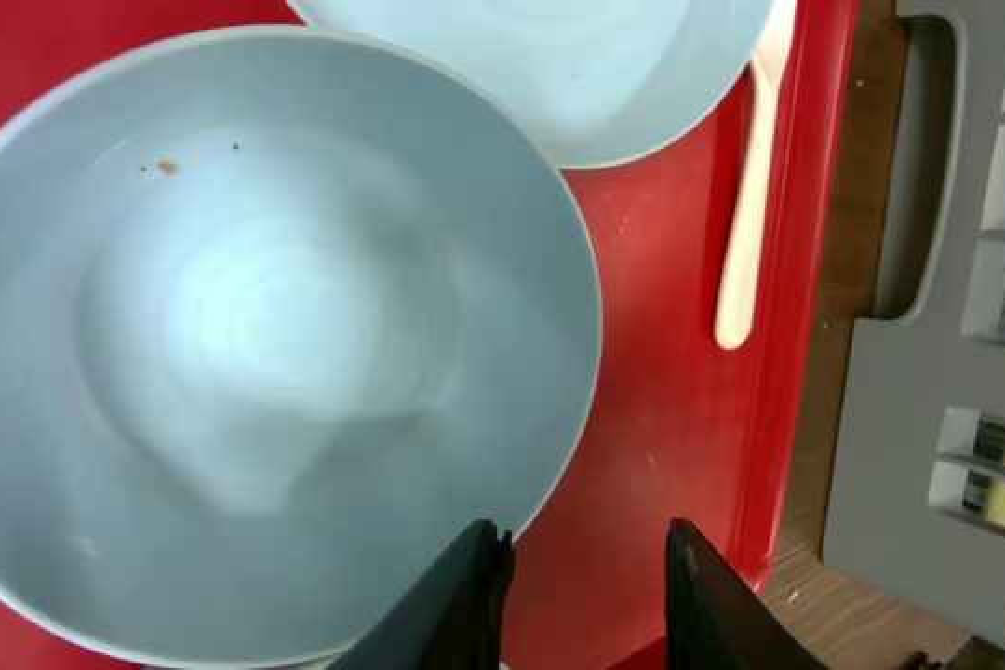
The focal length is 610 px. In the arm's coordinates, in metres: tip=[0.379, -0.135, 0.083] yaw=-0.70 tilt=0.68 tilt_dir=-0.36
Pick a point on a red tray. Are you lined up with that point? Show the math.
Red tray: pixel (687, 440)
Spot straight below the gripper: (385, 397)
Offset right in the picture ≈ 0.130 m
Offset up in the picture ≈ -0.049 m
Picture right, in the arm's axes = (cos(yaw), sin(yaw)) = (cos(-0.70), sin(-0.70)) = (0.765, -0.644)
Picture up, in the arm's axes = (-sin(yaw), cos(yaw)) = (0.644, 0.765)
Move = offset right * picture right + offset up * picture up = 0.130 * (0.765, -0.644) + (-0.049) * (0.644, 0.765) = (0.068, -0.121) m
New position = tip + move = (0.379, -0.135) + (0.068, -0.121) = (0.447, -0.256) m
Distance to move = sqrt(0.068^2 + (-0.121)^2) = 0.139 m
Lined up (within 0.02 m)? 0.139 >= 0.02, so no
